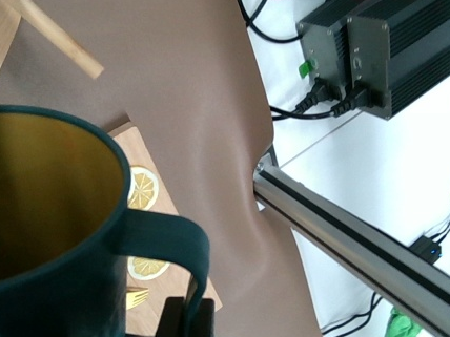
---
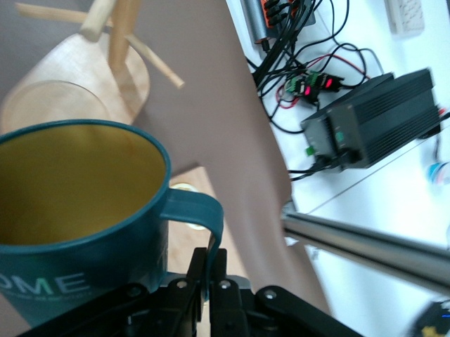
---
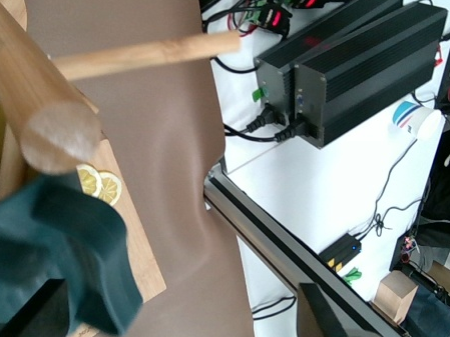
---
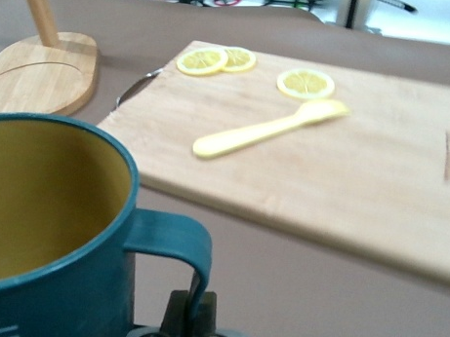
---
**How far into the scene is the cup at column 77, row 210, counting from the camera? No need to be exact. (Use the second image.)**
0.16 meters.

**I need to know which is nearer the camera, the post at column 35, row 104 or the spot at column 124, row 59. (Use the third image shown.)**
The post at column 35, row 104.

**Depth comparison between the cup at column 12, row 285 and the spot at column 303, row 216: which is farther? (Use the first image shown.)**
The spot at column 303, row 216.

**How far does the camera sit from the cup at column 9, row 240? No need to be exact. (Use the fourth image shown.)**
0.15 meters.

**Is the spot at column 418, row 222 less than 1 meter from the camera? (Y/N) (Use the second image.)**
Y.

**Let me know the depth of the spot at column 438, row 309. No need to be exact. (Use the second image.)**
0.76 meters.

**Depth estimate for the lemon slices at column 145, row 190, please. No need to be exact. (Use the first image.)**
0.44 meters.

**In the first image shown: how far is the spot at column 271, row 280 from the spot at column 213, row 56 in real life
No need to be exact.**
0.39 meters.

